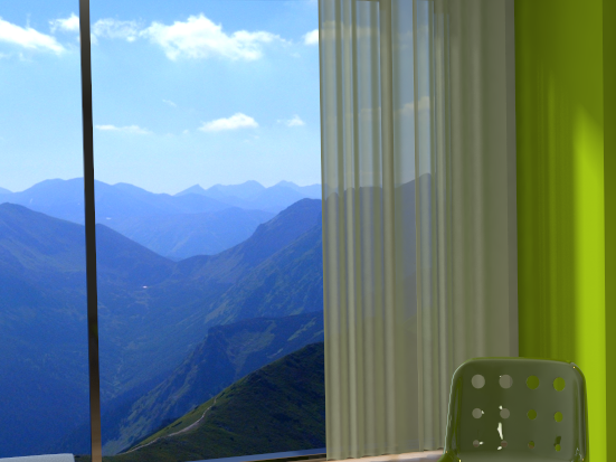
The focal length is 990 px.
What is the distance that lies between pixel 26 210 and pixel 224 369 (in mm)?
2680

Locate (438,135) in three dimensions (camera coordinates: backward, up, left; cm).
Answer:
(-512, 49, -68)

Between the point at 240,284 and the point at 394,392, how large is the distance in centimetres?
621

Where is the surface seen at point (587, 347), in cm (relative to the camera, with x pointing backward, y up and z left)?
(-466, -56, -134)

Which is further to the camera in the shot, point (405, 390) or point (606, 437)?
point (405, 390)

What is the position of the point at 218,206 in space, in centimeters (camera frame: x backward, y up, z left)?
(-1111, 27, 98)

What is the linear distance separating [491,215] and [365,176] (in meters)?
0.73

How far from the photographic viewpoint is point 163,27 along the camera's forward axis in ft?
36.2

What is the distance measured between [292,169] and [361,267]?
615 centimetres

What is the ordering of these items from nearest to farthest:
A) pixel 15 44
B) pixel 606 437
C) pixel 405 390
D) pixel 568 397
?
pixel 568 397 → pixel 606 437 → pixel 405 390 → pixel 15 44

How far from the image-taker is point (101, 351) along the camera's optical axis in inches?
429

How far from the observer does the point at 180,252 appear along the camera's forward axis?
11.1 m

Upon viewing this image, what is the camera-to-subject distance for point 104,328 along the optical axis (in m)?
10.9

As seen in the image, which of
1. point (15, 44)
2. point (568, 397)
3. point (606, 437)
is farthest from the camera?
point (15, 44)

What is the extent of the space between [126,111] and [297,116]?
1830 millimetres

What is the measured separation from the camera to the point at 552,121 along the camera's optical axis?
4.96 meters

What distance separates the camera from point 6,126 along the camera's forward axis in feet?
34.8

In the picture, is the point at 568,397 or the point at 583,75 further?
the point at 583,75

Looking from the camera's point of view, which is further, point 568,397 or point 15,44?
point 15,44

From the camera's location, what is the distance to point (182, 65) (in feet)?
36.3

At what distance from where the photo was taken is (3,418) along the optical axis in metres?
10.6

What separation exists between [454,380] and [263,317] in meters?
7.92

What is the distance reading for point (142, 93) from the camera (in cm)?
1099
